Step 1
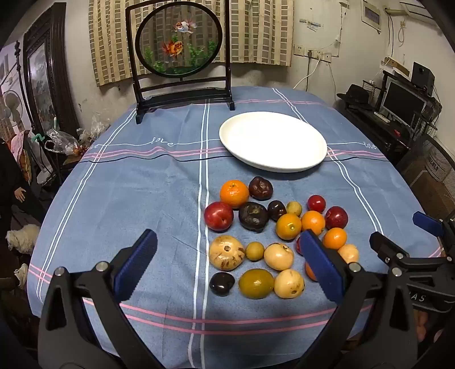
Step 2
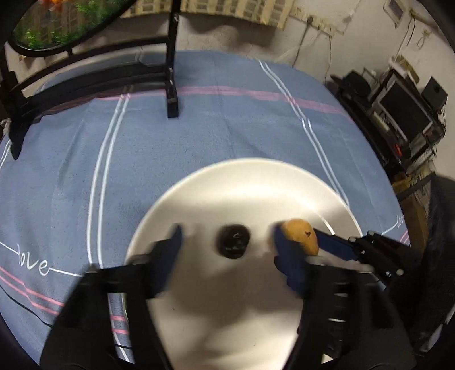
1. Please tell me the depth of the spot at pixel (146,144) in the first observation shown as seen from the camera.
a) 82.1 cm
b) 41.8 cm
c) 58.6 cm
b
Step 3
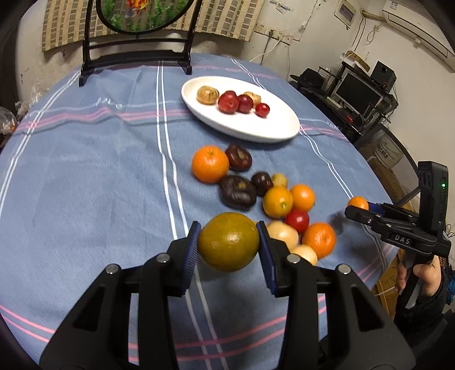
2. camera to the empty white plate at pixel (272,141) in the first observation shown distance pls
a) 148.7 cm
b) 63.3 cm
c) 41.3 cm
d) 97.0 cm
c
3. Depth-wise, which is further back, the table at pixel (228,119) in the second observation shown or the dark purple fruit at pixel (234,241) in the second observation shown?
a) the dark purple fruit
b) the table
b
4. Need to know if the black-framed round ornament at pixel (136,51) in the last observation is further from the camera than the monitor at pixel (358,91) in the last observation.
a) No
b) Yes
a
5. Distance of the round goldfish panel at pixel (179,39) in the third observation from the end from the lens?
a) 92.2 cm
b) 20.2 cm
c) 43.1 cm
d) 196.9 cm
c
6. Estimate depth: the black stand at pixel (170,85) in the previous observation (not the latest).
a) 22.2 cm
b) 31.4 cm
a
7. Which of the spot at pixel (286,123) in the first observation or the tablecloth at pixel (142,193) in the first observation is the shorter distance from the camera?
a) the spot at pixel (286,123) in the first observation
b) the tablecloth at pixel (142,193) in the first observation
b
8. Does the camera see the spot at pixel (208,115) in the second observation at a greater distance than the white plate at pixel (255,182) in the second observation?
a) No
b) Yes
b
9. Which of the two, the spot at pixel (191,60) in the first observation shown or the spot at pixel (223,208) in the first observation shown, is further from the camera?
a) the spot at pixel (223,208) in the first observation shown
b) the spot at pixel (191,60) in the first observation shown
b
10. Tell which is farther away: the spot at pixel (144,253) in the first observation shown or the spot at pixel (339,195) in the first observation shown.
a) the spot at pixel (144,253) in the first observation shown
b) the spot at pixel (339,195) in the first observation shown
b
